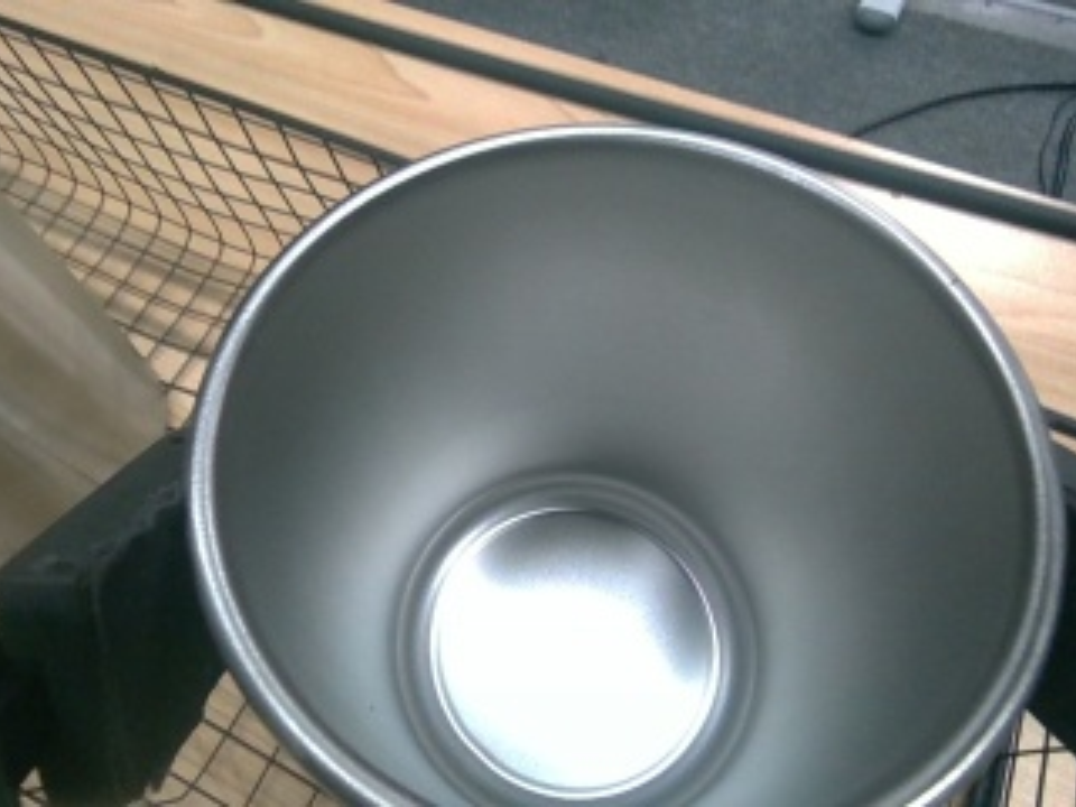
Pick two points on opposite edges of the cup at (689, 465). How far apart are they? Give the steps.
True size ≈ 8.0 cm
Edges: (189, 465), (1054, 465)
Size in pixels = 1054 − 189 = 865 px
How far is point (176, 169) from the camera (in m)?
0.27
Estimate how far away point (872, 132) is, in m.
1.17
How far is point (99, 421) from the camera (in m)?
0.18
